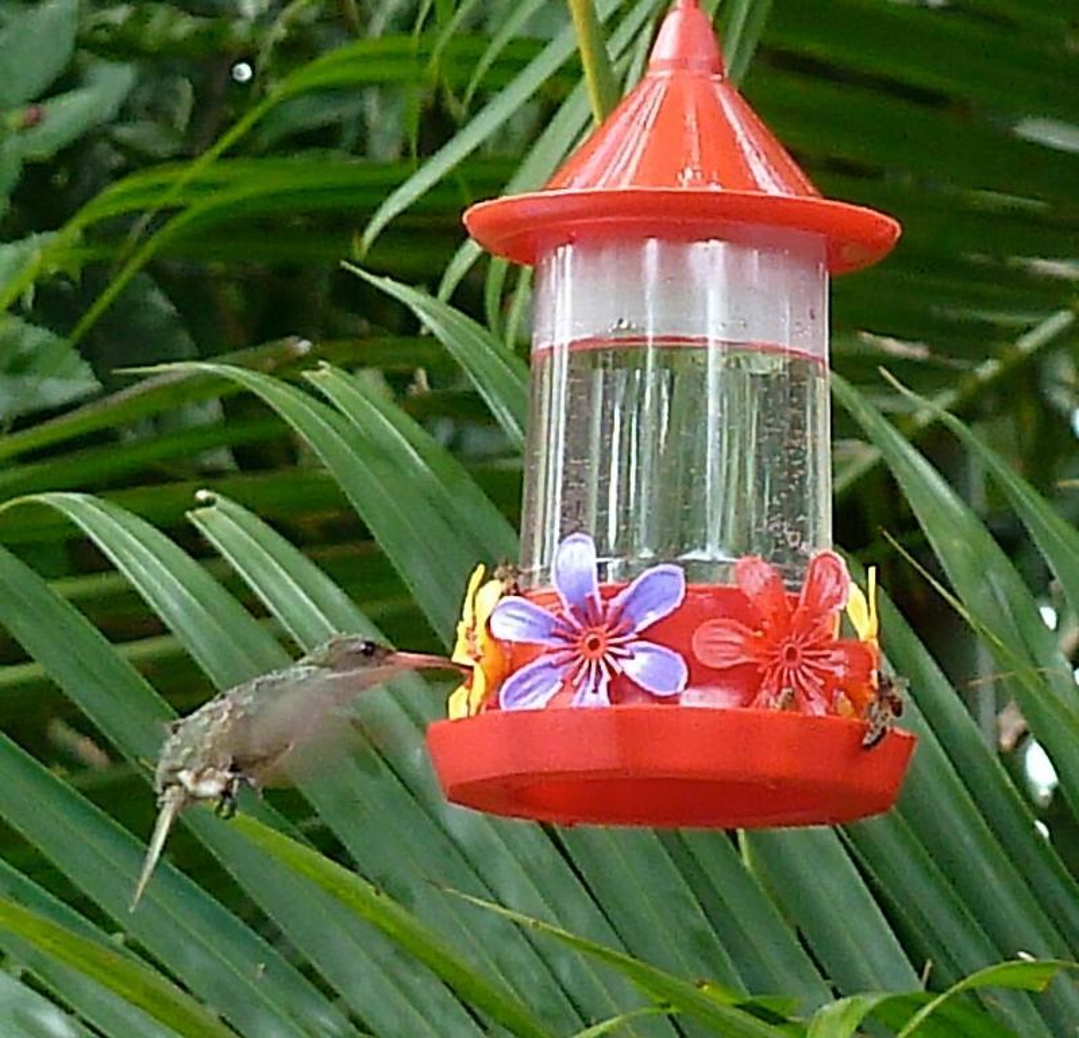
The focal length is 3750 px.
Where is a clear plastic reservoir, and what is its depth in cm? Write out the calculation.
Pixel: (681, 406)
Endpoints: (646, 568), (713, 241)
Size in pixels = sqrt((713 - 646)^2 + (568 - 241)^2) = 334 px
Actual size ≈ 9.6 cm
Distance = focal length * actual size / size in pixels = 3750 * 9.6 / 334 = 107.8 cm
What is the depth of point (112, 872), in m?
1.095
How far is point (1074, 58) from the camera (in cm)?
144.1
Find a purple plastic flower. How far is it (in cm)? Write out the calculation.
Pixel: (590, 634)
Endpoints: (503, 684), (681, 603)
Size in pixels = sqrt((681 - 503)^2 + (684 - 603)^2) = 196 px
Actual size ≈ 5.0 cm
Distance = focal length * actual size / size in pixels = 3750 * 5.0 / 196 = 95.7 cm
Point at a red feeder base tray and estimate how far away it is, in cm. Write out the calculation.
Pixel: (670, 767)
Endpoints: (431, 754), (905, 771)
Size in pixels = sqrt((905 - 431)^2 + (771 - 754)^2) = 474 px
Actual size ≈ 11.9 cm
Distance = focal length * actual size / size in pixels = 3750 * 11.9 / 474 = 94.1 cm
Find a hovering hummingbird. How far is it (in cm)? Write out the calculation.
Pixel: (264, 727)
Endpoints: (131, 900), (388, 646)
Size in pixels = sqrt((388 - 131)^2 + (900 - 646)^2) = 361 px
Actual size ≈ 10.4 cm
Distance = focal length * actual size / size in pixels = 3750 * 10.4 / 361 = 108.0 cm
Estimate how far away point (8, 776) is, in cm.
108.8
